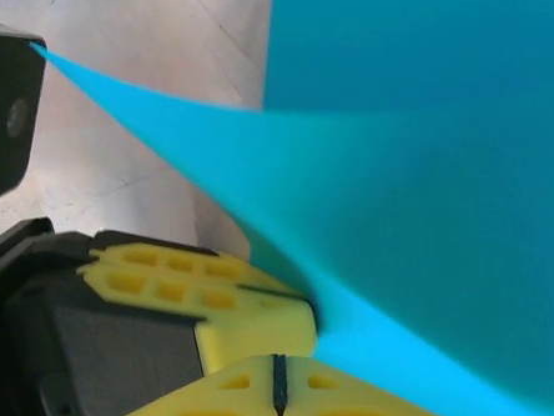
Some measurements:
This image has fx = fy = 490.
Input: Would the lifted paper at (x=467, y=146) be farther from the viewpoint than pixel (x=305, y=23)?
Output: nope
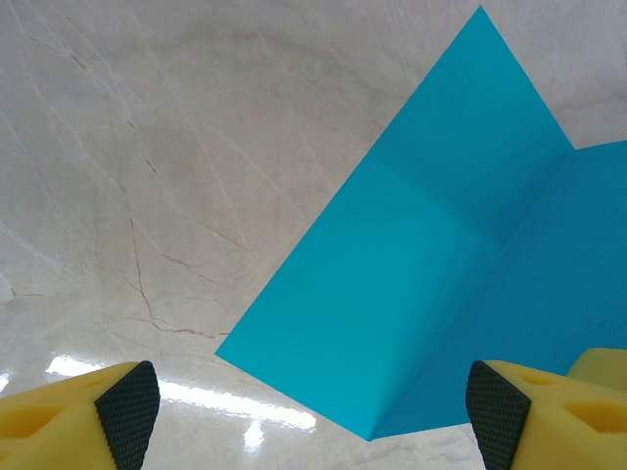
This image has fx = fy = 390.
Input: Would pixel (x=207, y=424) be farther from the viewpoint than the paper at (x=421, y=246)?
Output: nope
